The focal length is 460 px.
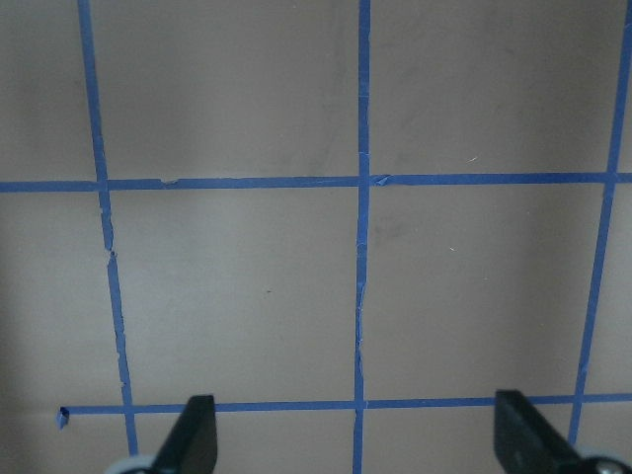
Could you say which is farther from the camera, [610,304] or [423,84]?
[610,304]

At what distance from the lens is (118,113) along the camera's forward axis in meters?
0.409

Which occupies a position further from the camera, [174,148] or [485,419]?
[485,419]

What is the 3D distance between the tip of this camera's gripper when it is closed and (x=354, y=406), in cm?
34.7

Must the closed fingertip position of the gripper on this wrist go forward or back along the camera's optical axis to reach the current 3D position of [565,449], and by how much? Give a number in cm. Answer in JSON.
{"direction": "back", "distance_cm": 4.9}

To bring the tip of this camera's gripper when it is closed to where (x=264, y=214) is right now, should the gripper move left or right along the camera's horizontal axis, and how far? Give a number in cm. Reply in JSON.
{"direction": "left", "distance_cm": 6.3}

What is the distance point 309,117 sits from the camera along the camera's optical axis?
41.3 cm

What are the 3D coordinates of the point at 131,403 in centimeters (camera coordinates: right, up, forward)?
(-19.4, -17.2, 47.8)

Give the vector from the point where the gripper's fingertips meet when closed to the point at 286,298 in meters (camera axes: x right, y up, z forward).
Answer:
(-0.043, -0.002, 0.294)

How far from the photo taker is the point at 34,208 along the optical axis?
42.7 centimetres

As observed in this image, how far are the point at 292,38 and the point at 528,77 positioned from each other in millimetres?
213

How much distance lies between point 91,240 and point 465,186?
358mm

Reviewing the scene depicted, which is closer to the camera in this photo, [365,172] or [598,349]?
[365,172]

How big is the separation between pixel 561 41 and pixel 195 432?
0.436 meters

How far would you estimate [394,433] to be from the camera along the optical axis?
49.4 cm

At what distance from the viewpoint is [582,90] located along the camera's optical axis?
1.353ft

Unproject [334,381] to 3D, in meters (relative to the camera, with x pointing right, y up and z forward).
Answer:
(0.017, -0.149, 0.477)

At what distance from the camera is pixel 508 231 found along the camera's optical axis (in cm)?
44.3

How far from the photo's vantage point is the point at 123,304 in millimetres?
452

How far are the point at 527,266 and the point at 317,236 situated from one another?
0.688 ft

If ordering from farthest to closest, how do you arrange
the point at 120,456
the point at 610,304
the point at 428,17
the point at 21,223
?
the point at 120,456 > the point at 610,304 > the point at 21,223 > the point at 428,17

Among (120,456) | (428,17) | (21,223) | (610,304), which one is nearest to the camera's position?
(428,17)

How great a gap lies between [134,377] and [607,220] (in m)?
0.496

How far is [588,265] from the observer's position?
0.453 meters

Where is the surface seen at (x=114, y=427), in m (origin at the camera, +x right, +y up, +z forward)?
(-0.216, -0.200, 0.485)

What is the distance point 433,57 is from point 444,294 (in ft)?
0.733

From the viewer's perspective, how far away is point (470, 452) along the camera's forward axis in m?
0.502
